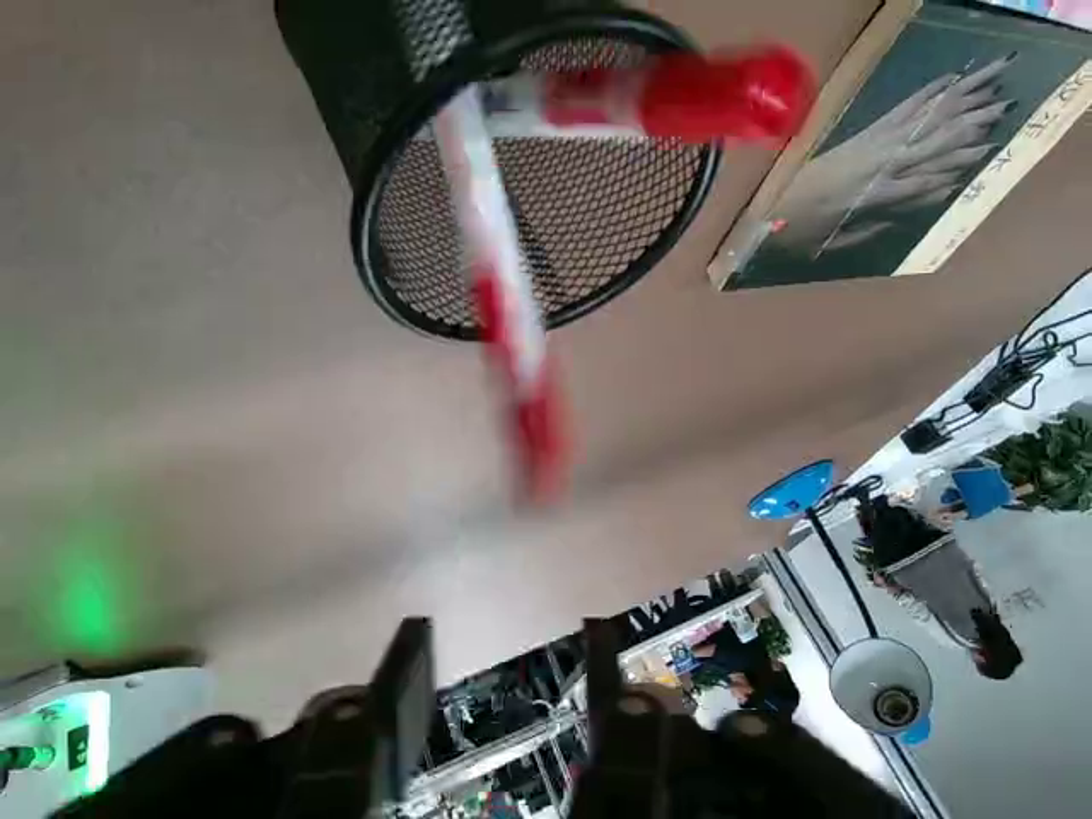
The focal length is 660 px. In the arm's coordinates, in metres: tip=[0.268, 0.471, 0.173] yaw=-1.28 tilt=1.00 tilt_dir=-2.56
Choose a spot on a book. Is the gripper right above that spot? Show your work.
Book: at (949, 94)
Spot straight below the gripper: (329, 181)
Error right in the image ≈ 0.296 m
Error up in the image ≈ -0.042 m, after correcting for the viewing angle (in raw pixels, the point is above the landing spot)
Image right, in the arm's axes = (cos(yaw), sin(yaw)) = (cos(-1.28), sin(-1.28)) = (0.287, -0.958)
Image up, in the arm's axes = (-sin(yaw), cos(yaw)) = (0.958, 0.287)
Move = error right × image right + error up × image up = 0.296 × (0.287, -0.958) + (-0.042) × (0.958, 0.287) = (0.045, -0.296) m
New position = tip + move = (0.268, 0.471) + (0.045, -0.296) = (0.313, 0.175) m
Distance to move = √(0.045² + (-0.296)²) = 0.299 m
Lined up (within 0.02 m)? 0.299 ≥ 0.02, so no
